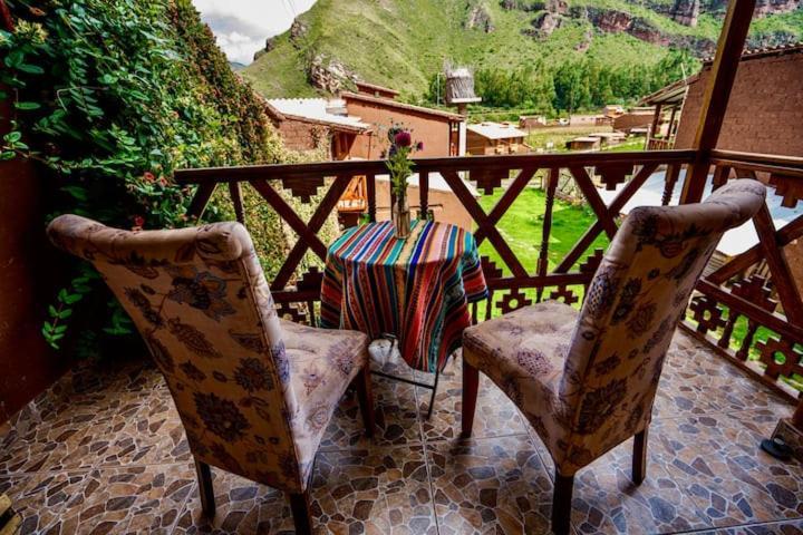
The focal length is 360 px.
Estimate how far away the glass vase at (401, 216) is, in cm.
165.1
